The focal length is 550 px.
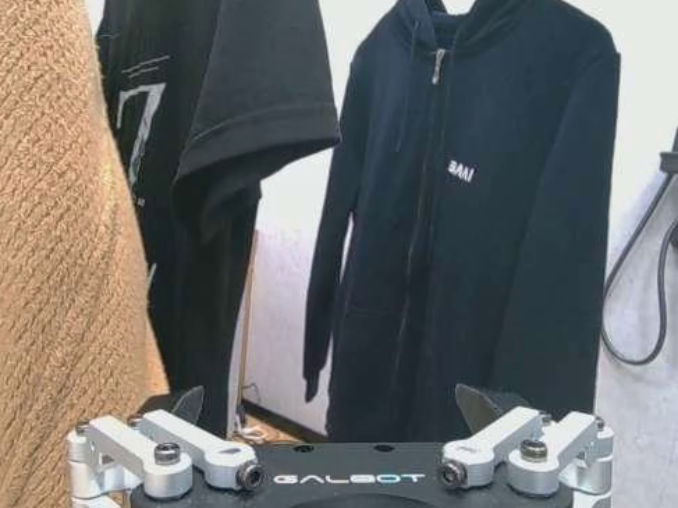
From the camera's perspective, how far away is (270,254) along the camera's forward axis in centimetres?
208.3

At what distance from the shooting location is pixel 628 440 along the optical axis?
1.439m

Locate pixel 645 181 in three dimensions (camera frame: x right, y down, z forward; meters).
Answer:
(0.743, -0.176, 1.384)

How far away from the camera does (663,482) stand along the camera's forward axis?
55.18 inches

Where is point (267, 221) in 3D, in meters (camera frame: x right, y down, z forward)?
(-0.271, -0.121, 2.074)

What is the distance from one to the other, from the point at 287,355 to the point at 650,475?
47.03 inches

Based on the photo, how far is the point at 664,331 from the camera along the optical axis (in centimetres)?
135.0

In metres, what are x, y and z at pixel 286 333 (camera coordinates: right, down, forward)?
(-0.202, 0.301, 2.067)

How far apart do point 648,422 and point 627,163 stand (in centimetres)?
65.0

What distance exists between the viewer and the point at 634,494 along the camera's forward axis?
4.717 feet

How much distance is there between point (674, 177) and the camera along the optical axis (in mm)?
1344

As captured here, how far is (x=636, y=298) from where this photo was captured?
141.0 cm

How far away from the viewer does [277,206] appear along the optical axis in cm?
205.1

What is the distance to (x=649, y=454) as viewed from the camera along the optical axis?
1.413 metres
